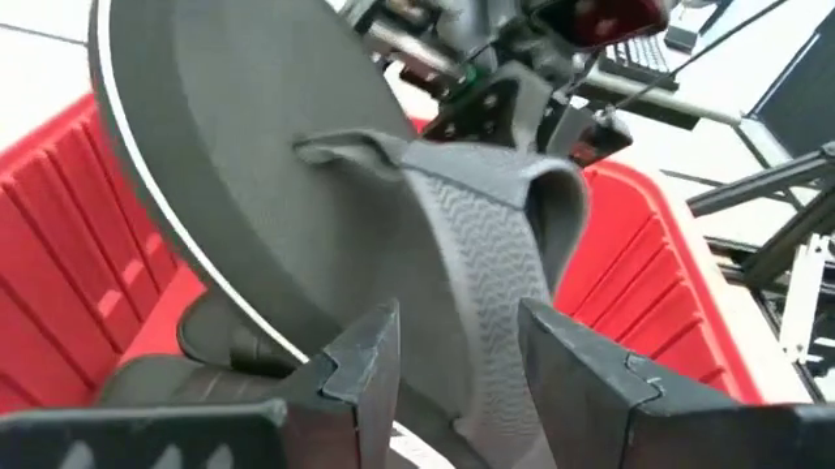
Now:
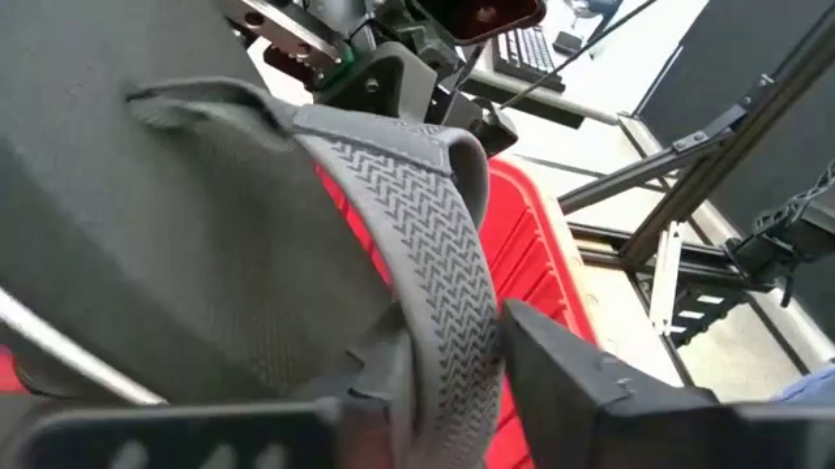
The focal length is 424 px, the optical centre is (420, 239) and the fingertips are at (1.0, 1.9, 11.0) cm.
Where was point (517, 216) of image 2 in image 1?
[640, 223]
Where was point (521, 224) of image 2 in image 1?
[644, 231]
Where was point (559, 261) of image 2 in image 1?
[692, 271]
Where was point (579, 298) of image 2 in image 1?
[720, 313]
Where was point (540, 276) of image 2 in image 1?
[669, 286]
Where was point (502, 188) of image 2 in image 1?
[624, 192]
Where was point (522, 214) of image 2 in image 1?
[646, 220]
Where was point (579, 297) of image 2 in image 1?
[720, 312]
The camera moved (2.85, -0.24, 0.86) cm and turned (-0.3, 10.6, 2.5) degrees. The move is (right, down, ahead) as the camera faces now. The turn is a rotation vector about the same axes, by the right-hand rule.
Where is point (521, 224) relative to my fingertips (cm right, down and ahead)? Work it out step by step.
Same point in image 1: (644, 231)
Lens distortion: small, but the shift is too small to rely on once the turn is undone
Depth by eye: about 34.0 cm
Right of the camera = (x - centre x) * depth / focal length = (521 - 420) * 34.0 / 424 = 8.1 cm
Down from the camera = (y - centre y) * depth / focal length = (224 - 239) * 34.0 / 424 = -1.2 cm
Offset = (right, down, depth) - fingertips = (8.1, -1.2, 34.0) - (1.0, 1.9, 11.0) = (7.1, -3.1, 23.0) cm
Between the fingers? no
